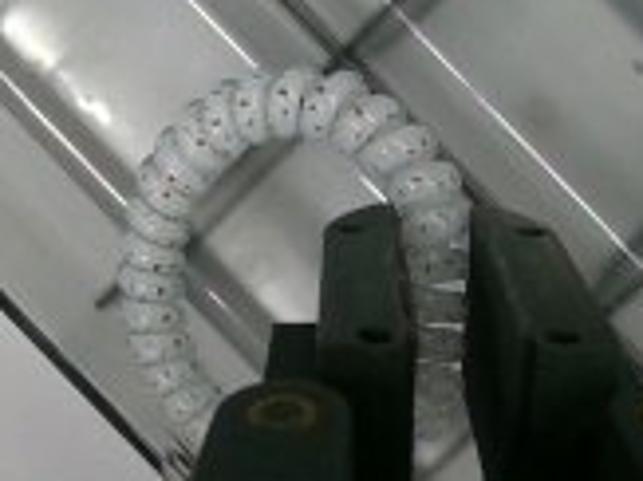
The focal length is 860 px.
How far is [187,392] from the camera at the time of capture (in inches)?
4.33

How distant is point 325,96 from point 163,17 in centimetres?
7.7

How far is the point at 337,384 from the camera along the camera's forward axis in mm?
77

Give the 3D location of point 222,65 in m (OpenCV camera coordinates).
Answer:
(-0.019, -0.033, 0.164)

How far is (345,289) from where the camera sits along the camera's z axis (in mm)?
87

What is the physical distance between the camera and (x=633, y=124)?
0.154 metres

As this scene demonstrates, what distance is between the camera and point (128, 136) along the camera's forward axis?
0.169m

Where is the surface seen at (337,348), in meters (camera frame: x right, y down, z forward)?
(0.002, 0.010, 0.077)

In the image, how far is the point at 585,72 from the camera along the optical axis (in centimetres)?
15.4

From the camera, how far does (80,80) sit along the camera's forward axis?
169 millimetres

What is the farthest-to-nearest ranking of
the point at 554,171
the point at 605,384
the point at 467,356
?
1. the point at 554,171
2. the point at 467,356
3. the point at 605,384

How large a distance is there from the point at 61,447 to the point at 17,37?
84 millimetres

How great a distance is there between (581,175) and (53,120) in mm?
102

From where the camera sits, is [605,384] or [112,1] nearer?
[605,384]

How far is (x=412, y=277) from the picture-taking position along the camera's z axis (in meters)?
0.105

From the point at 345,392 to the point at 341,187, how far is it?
89 mm

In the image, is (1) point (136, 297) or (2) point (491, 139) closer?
(1) point (136, 297)
